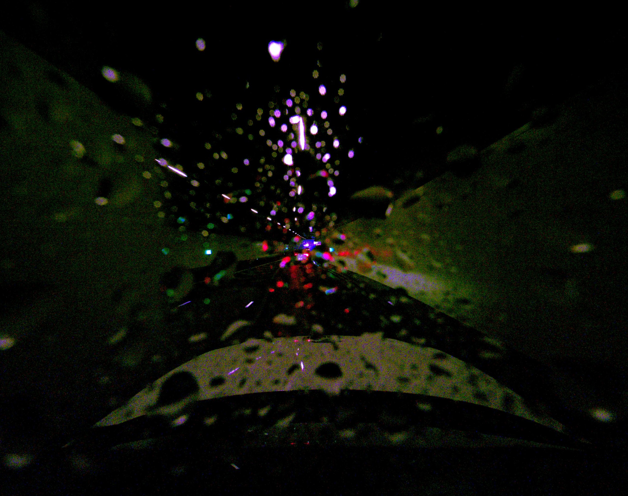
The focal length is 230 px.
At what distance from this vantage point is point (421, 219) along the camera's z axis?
6.07 metres

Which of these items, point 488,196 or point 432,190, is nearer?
point 488,196

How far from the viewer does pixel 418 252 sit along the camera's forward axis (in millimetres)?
6287

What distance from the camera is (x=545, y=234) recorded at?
2.81 m

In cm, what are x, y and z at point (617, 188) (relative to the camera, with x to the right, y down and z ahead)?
(268, -51, 211)

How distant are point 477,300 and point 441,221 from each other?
184 cm

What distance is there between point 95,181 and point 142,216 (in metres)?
0.62

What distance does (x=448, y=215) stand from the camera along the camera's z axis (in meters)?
4.88

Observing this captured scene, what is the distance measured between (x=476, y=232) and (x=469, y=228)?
0.71ft

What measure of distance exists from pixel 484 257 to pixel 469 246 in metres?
0.36

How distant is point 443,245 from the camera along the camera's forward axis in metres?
5.10

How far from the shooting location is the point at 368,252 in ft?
36.5

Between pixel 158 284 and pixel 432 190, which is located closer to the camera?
pixel 158 284

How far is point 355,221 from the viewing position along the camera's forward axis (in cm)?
1328

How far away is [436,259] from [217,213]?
21.0m

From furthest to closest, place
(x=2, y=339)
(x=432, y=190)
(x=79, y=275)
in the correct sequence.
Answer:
(x=432, y=190) > (x=79, y=275) > (x=2, y=339)

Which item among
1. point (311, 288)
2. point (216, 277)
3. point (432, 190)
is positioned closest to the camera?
point (432, 190)

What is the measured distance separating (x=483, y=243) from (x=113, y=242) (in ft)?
16.6

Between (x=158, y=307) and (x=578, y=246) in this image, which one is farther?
(x=158, y=307)

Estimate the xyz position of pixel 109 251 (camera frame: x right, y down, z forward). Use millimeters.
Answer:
(-2094, 48, 2353)

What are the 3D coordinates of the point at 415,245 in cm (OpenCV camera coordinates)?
(268, -2, 647)

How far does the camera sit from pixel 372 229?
10.5m

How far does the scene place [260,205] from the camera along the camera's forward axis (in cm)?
1906
